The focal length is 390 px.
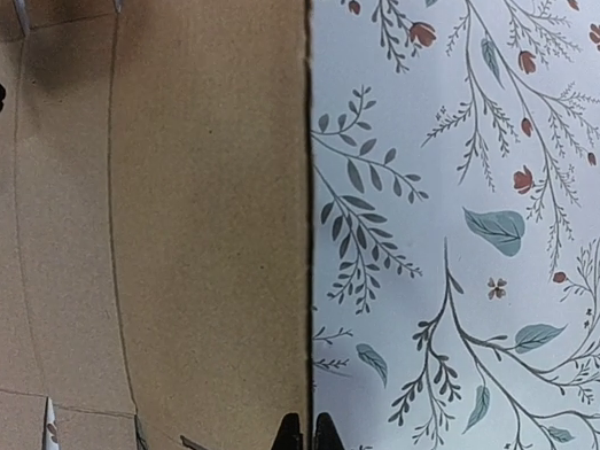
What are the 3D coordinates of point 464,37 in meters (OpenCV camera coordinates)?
(0.071, -0.082, 0.147)

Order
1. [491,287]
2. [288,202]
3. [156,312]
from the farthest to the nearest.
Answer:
1. [491,287]
2. [156,312]
3. [288,202]

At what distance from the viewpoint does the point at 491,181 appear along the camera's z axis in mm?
153

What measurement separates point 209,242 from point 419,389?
11.5cm

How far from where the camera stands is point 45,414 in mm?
152

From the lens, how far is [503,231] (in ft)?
0.511

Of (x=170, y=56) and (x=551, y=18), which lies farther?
(x=551, y=18)

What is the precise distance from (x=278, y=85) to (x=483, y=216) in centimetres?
10.5

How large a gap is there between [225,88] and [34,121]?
0.316 ft

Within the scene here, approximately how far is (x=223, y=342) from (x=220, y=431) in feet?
0.119

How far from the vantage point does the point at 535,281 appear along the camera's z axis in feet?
0.523

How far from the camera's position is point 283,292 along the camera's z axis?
106mm

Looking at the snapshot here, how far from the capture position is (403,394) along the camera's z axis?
16.1 centimetres

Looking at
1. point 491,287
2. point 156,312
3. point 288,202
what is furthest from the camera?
point 491,287

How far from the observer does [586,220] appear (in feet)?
0.518

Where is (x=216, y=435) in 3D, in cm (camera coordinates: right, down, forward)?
(-3.1, 7.7, 12.7)

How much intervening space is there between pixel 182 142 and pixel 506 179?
13.2cm

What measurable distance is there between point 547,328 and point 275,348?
0.463 feet

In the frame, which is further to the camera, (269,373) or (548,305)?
(548,305)

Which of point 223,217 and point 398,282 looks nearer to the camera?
point 223,217

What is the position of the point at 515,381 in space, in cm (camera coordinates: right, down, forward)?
(10.8, 7.8, 16.4)

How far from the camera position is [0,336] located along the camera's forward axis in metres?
0.146

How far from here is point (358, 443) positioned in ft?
0.534
